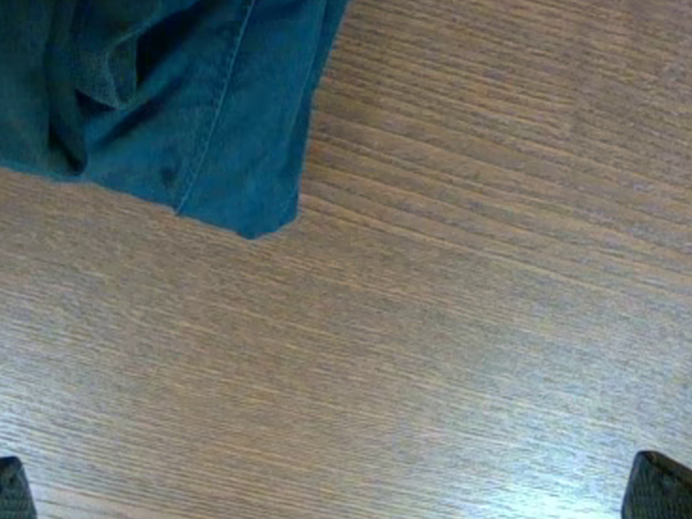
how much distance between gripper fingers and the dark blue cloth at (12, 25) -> It measures 5.2 in.
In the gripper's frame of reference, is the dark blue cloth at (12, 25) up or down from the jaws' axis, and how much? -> Move 2.4 in up.
